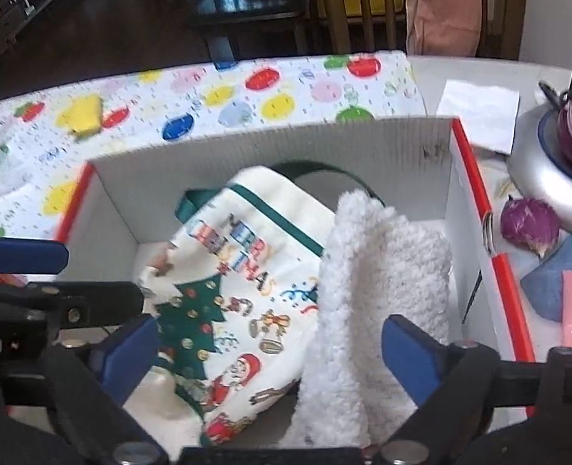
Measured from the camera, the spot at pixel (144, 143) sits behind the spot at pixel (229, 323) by 8.5 in.
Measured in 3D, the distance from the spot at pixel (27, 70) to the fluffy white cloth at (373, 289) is 119.4 in.
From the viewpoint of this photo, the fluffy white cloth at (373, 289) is 8.8 in away.
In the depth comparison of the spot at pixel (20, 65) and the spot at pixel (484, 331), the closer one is the spot at pixel (484, 331).
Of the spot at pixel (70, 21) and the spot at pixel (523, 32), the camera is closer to the spot at pixel (523, 32).
